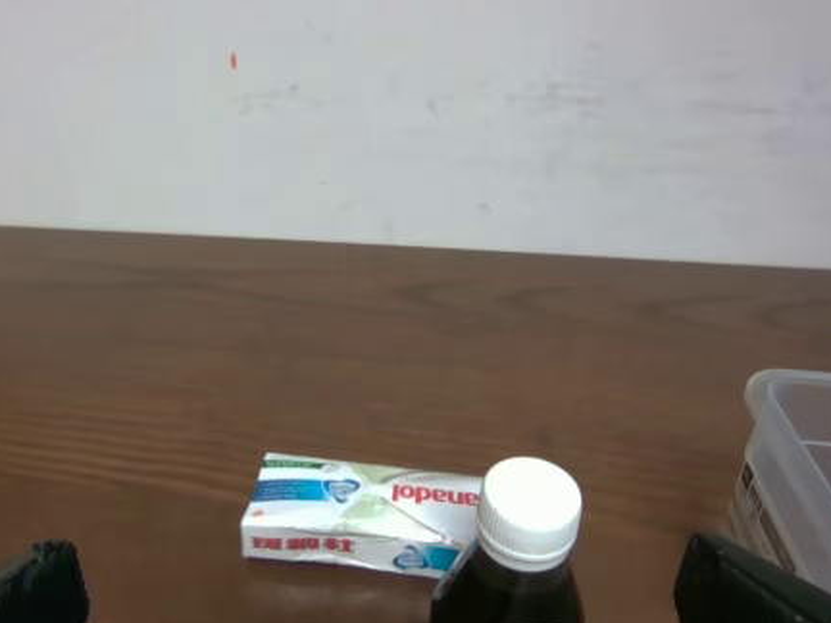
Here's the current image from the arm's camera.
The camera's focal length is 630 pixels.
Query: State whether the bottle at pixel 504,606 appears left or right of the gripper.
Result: From what I can see, right.
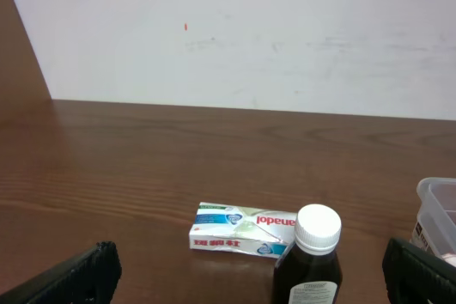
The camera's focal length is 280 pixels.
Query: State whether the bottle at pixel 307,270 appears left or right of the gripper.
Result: From what I can see, right.
